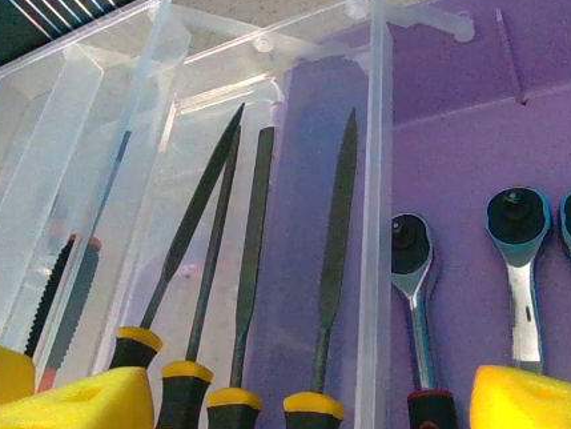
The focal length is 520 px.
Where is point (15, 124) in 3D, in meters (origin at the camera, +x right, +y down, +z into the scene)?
(-0.144, -0.048, 0.279)

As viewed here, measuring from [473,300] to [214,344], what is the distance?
4.48 inches

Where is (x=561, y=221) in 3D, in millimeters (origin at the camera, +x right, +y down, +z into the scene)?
(111, 3, 206)

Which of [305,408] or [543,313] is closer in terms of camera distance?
[305,408]

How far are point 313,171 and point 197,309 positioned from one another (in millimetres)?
69

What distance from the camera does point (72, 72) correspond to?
0.250 metres

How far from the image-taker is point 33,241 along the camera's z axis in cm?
21.6

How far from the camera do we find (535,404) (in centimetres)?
7.3

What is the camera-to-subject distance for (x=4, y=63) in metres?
0.697

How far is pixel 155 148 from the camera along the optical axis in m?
0.206

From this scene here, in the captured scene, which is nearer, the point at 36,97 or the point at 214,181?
the point at 214,181

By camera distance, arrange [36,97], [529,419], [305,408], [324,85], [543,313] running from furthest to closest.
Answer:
1. [36,97]
2. [324,85]
3. [543,313]
4. [305,408]
5. [529,419]

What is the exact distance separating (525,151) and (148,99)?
176mm

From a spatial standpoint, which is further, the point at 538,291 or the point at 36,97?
the point at 36,97

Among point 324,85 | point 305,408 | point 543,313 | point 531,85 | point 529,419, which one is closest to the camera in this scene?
point 529,419

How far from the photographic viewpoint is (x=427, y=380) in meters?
0.211

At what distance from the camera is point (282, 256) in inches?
7.50

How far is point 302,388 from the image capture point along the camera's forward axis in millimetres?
158

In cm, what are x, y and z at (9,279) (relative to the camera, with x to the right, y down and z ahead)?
(-10.7, 2.5, 20.6)

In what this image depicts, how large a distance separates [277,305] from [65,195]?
0.112 m

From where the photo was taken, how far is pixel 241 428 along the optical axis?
0.157 meters

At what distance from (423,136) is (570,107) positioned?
0.073 m
